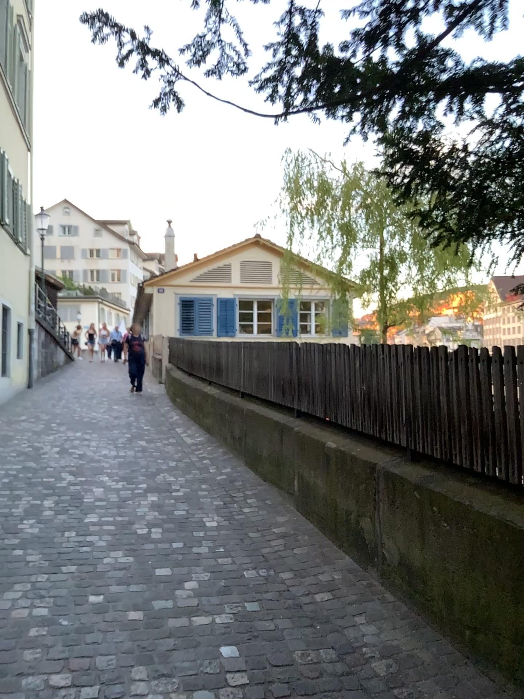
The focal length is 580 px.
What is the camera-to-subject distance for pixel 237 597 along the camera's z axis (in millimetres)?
3125

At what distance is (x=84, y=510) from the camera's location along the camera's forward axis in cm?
441

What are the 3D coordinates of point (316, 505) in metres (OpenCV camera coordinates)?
(0.41, 1.20, 4.29)

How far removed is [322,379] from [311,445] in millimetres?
510

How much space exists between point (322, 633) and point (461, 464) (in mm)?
1050

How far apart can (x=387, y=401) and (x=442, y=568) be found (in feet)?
3.43

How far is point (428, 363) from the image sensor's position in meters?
3.09

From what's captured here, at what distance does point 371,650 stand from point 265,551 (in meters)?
1.20

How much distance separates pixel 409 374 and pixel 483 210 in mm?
1154

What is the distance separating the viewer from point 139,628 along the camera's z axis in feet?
9.10

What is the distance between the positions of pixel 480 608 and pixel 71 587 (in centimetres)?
208

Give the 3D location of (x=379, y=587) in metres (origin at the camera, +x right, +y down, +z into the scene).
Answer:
(0.66, 1.37, 3.25)

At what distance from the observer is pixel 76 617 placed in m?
2.85

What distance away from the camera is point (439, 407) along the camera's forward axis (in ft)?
9.77

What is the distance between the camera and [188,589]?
320cm

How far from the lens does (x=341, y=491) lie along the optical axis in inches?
153

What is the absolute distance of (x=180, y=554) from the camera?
3674mm

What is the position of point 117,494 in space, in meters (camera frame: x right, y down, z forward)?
(-1.19, 1.27, 4.85)
